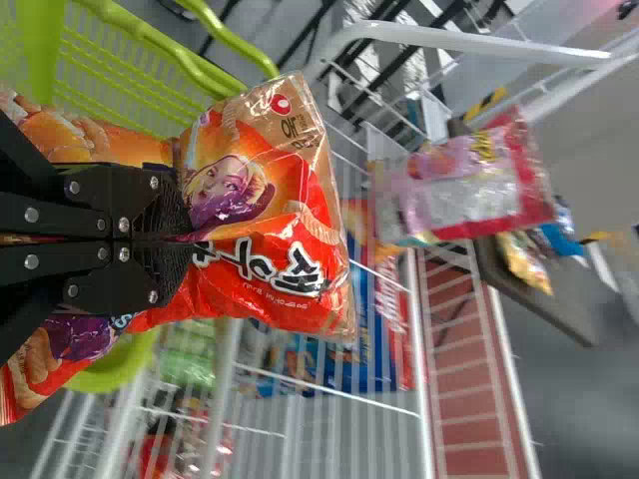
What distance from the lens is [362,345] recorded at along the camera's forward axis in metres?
0.487

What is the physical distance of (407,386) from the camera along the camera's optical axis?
1.527ft

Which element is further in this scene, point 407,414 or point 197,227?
point 407,414

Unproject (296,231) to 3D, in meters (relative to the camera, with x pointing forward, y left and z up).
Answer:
(0.193, 0.014, 0.003)

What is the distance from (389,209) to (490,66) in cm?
229.7

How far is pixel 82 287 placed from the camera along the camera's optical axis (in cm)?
12.0

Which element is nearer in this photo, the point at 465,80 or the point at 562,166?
the point at 562,166

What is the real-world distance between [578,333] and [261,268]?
150.5 cm

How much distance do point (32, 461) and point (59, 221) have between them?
1.121 m

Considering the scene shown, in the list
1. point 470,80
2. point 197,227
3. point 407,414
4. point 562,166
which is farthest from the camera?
point 470,80

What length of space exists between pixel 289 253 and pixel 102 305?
3.35 inches

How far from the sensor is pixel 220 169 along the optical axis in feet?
0.662

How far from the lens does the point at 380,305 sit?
511mm

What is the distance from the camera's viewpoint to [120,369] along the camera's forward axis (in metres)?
0.297

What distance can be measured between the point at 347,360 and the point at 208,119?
355mm

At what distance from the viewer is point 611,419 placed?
10.134ft

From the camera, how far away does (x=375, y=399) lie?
45.6 cm

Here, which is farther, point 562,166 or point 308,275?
point 562,166

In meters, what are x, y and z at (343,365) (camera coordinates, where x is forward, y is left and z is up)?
(0.481, -0.024, -0.158)

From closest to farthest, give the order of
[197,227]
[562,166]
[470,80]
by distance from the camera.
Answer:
[197,227]
[562,166]
[470,80]

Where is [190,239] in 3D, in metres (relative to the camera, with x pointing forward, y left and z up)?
(0.176, 0.060, -0.001)

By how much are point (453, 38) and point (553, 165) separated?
5.772 feet

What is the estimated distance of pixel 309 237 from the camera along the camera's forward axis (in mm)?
198
